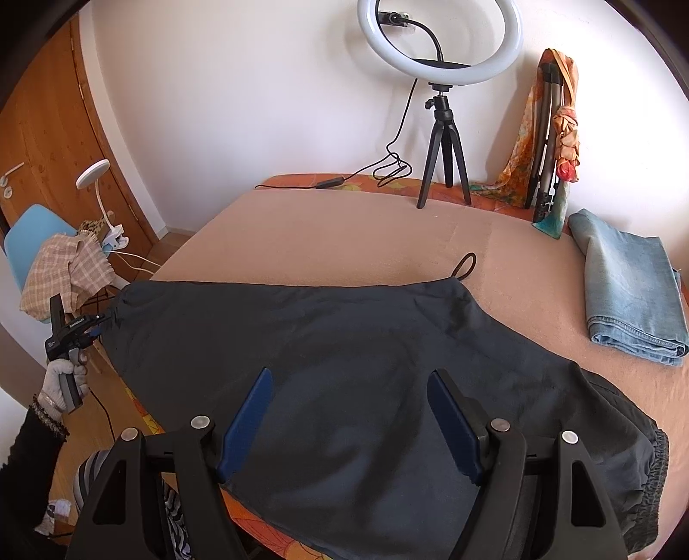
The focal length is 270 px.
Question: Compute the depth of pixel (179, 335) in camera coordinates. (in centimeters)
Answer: 31

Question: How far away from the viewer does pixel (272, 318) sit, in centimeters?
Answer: 30

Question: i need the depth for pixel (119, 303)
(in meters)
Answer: 0.38

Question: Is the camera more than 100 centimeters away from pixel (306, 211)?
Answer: no

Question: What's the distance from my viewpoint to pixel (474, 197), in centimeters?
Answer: 42

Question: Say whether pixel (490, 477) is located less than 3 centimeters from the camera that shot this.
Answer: no

